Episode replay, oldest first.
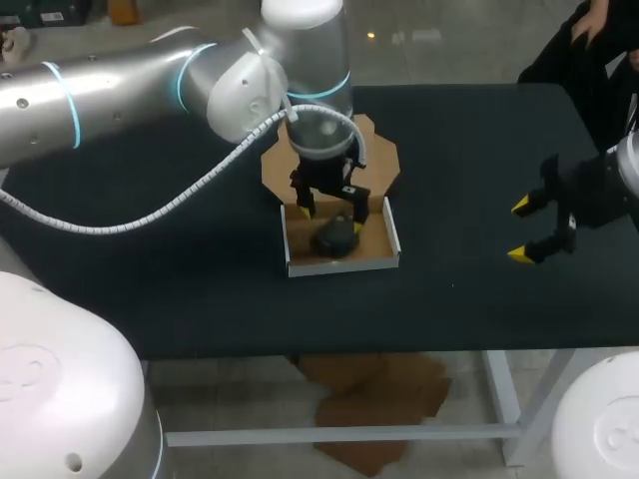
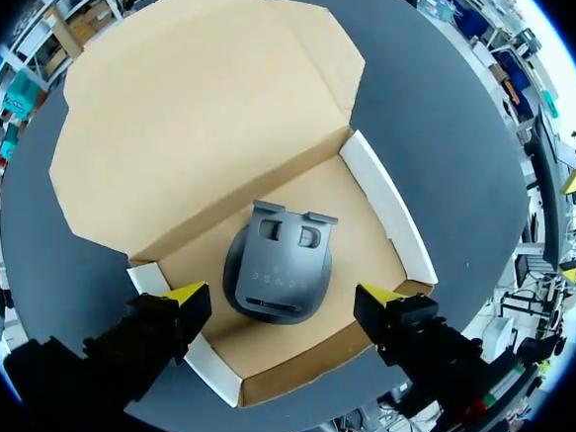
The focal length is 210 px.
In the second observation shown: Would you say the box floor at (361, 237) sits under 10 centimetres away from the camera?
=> nope
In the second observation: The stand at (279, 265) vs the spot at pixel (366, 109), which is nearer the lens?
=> the stand at (279, 265)
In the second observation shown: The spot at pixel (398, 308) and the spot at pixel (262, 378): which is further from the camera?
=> the spot at pixel (262, 378)
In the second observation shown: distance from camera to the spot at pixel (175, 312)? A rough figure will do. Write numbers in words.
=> seven centimetres
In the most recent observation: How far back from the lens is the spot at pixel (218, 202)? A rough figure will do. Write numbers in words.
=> twelve centimetres
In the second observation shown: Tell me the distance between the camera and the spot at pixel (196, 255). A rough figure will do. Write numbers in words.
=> fifteen centimetres
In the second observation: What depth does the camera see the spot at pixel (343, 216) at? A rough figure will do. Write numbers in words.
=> seventeen centimetres
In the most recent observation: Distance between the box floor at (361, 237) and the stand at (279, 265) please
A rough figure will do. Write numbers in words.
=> seven centimetres
